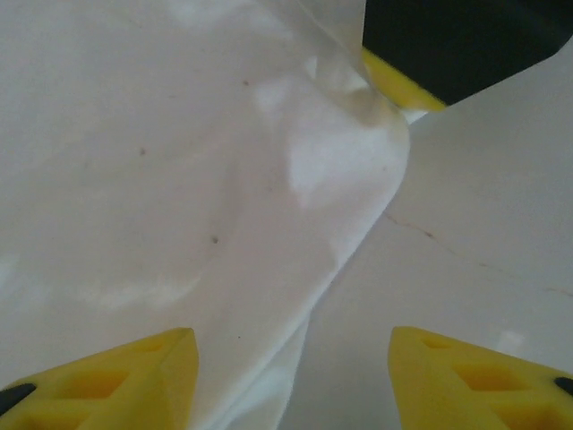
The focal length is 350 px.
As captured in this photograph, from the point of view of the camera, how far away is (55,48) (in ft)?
0.569

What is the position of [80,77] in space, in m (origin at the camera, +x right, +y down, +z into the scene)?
(-0.099, -0.065, 0.166)

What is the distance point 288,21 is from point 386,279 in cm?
14.2

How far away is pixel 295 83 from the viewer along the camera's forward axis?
167 millimetres

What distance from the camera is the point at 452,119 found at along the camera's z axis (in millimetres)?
161

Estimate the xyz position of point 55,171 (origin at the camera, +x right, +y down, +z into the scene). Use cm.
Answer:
(-9.7, -1.8, 14.6)

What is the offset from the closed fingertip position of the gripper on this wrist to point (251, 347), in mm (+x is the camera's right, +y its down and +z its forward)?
(-14, 11, 27)

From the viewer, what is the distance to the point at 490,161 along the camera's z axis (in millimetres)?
153

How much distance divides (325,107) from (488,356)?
12.2cm

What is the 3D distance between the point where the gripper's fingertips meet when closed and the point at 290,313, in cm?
3.2

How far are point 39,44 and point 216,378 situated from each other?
0.181 m

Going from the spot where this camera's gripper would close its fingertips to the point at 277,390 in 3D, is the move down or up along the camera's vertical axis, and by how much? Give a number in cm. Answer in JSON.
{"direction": "down", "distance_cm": 2.3}

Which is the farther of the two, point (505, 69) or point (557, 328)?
point (557, 328)

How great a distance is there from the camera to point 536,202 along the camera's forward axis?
5.71 inches

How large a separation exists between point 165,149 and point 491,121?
0.148 metres

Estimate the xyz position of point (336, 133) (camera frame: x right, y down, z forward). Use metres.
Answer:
(0.022, -0.036, 0.156)

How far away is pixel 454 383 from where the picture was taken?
0.207 ft

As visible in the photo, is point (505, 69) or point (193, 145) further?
point (193, 145)

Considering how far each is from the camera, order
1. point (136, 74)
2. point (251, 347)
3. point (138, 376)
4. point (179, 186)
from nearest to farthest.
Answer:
point (138, 376) < point (251, 347) < point (179, 186) < point (136, 74)

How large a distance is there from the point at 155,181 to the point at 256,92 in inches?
2.45

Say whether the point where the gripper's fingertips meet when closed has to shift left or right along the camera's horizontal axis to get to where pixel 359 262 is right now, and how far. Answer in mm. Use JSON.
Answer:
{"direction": "right", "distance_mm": 26}

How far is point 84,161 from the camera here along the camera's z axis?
14.8cm

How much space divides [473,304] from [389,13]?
103 mm

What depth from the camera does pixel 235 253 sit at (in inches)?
5.25

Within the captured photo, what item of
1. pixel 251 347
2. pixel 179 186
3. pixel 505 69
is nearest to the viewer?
pixel 505 69

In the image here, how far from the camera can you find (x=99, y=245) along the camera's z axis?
0.134m

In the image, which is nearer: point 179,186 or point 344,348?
point 344,348
